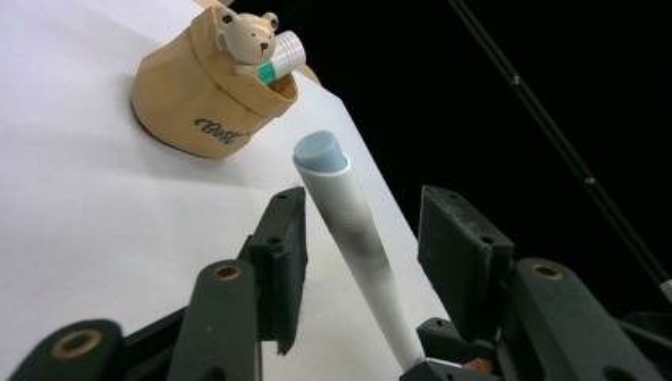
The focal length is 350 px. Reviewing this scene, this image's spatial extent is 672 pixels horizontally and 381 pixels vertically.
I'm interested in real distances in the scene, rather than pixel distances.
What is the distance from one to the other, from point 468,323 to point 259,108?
0.596ft

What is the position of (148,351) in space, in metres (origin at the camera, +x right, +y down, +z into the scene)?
(-0.035, 0.030, 0.064)

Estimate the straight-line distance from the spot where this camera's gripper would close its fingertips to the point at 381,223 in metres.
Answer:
0.377

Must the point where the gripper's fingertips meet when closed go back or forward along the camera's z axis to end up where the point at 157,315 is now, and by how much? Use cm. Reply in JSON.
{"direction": "forward", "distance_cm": 4.9}

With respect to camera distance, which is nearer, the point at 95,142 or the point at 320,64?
the point at 95,142

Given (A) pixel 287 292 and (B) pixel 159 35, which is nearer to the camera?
(A) pixel 287 292

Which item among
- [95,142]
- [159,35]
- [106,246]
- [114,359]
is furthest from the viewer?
[159,35]

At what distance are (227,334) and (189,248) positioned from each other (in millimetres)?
159

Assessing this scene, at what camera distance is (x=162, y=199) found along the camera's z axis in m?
0.201

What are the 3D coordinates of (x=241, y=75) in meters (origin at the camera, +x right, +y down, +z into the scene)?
(-0.054, -0.066, 0.197)

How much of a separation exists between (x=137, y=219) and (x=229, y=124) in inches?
3.13

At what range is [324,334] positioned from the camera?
25.6 cm

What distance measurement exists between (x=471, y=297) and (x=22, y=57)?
0.235 metres

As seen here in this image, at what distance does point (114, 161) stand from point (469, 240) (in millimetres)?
190

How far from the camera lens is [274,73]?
234 millimetres

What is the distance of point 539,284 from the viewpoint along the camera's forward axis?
0.204 ft

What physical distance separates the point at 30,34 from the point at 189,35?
8.2 cm

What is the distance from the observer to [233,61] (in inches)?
7.53

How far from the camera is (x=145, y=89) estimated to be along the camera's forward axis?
206 millimetres

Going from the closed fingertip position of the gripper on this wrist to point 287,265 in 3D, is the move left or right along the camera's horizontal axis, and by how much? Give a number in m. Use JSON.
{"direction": "left", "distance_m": 0.020}

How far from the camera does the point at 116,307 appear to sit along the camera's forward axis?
14.9 cm

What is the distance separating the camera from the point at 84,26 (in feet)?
0.736

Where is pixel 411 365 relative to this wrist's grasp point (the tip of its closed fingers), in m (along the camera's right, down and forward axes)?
(0.024, 0.069, 0.036)

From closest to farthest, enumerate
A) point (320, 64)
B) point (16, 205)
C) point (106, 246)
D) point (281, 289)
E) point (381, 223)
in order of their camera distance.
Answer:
point (281, 289)
point (16, 205)
point (106, 246)
point (381, 223)
point (320, 64)

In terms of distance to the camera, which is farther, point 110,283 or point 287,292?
point 110,283

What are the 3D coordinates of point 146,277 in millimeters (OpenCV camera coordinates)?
(-93, 42, 168)

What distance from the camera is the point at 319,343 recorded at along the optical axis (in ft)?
0.806
